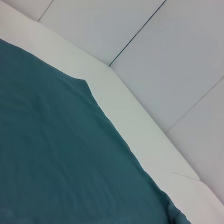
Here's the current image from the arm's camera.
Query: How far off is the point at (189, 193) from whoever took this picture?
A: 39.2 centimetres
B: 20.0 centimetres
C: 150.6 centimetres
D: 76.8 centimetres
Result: D: 76.8 centimetres
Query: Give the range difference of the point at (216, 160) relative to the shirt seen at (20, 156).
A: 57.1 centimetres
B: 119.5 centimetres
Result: A: 57.1 centimetres
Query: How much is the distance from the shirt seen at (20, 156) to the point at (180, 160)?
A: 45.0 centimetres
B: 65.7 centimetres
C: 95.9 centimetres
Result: B: 65.7 centimetres
